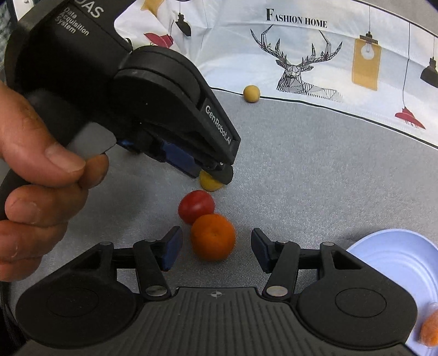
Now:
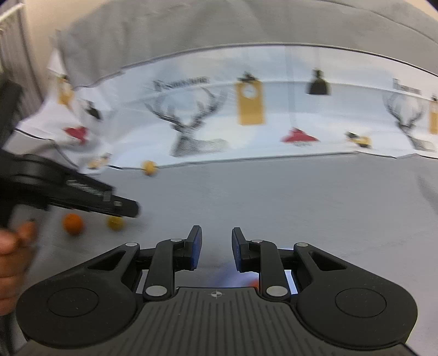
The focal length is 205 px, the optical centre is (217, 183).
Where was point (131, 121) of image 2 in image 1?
[228, 45]
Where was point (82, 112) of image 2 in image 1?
[169, 23]
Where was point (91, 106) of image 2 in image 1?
[181, 19]
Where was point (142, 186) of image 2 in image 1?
[240, 111]
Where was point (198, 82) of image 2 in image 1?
[315, 23]
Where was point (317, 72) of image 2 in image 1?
[434, 62]
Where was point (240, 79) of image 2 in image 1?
[360, 36]
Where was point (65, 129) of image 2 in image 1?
[148, 34]
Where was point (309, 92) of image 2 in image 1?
[423, 77]
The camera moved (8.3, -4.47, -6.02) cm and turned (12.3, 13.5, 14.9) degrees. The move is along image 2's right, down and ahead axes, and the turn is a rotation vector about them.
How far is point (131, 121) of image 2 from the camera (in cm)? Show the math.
In image 1: (228, 45)
Lens distortion: too large to triangulate
Depth by eye ~ 48.7 cm
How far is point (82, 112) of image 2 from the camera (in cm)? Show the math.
In image 1: (169, 23)
Lens distortion: too large to triangulate
Depth by eye ~ 39.8 cm
